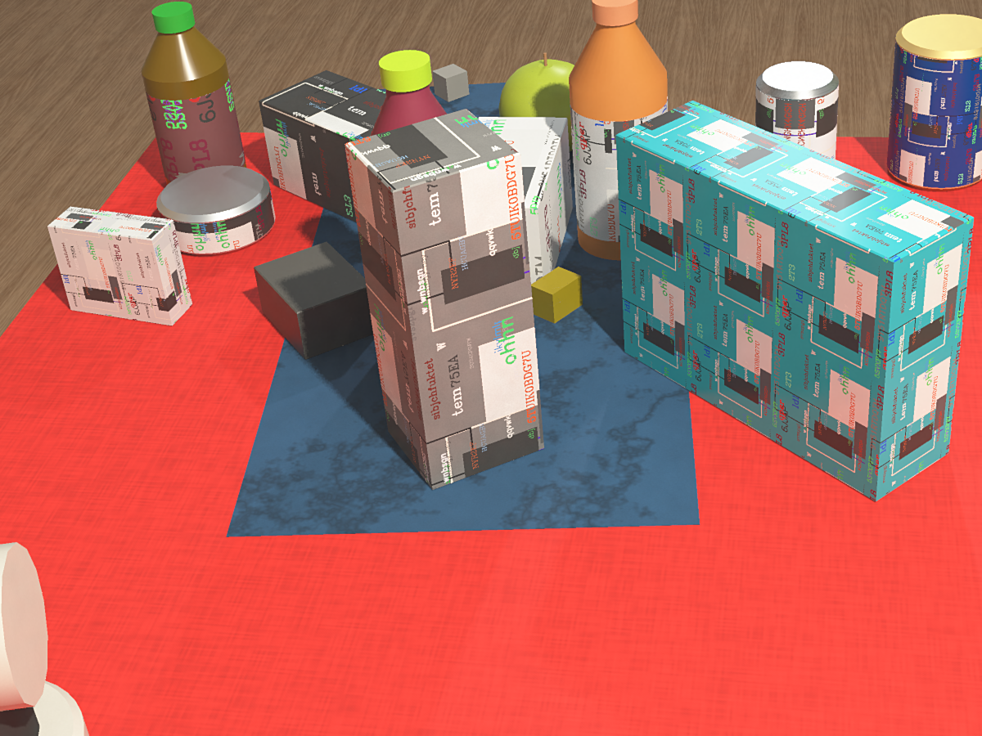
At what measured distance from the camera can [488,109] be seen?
51.87 inches

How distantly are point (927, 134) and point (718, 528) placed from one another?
40.9cm

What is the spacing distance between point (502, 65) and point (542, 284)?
216.0 cm

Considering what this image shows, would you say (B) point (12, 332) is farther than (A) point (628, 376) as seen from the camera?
Yes

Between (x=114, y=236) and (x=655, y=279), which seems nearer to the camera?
(x=655, y=279)

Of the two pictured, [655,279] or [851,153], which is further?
[851,153]

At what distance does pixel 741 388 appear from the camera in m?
0.92

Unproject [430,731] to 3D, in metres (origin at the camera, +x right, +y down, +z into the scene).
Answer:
(-0.030, 0.176, 0.752)

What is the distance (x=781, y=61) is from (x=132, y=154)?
4.134ft

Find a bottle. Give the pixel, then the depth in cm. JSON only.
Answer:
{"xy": [190, 96], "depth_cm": 117.3}

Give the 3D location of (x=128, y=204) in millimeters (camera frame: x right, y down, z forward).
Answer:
(-287, -130, 1231)

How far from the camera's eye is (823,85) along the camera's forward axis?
1.00 meters

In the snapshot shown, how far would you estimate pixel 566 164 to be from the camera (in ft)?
3.70

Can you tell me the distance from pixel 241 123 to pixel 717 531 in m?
2.30

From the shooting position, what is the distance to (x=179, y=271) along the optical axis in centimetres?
107.4

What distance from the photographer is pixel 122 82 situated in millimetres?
3212

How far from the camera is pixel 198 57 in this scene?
46.03 inches

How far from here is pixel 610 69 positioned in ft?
3.36
